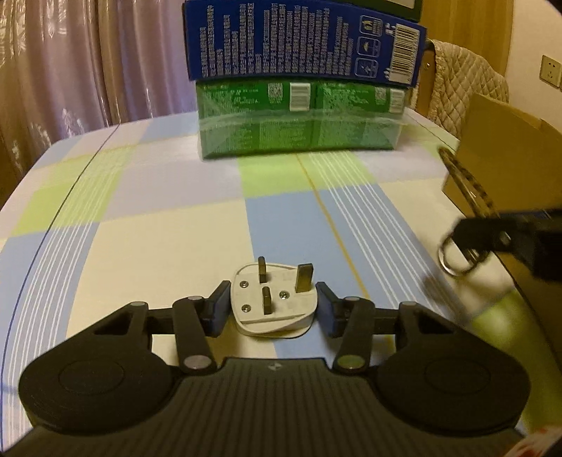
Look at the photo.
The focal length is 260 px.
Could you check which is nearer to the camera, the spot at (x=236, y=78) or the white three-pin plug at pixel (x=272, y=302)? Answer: The white three-pin plug at pixel (x=272, y=302)
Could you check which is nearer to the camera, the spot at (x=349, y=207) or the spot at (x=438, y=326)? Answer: The spot at (x=438, y=326)
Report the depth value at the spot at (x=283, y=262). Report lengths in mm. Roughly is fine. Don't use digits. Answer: One hundred ninety-one millimetres
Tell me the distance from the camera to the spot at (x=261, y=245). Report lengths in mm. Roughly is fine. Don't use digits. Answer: Two hundred three millimetres
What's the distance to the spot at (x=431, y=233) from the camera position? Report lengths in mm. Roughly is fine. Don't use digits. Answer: Two hundred eighteen millimetres
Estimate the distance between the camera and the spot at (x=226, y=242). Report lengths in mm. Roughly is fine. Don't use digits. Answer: Two hundred four millimetres
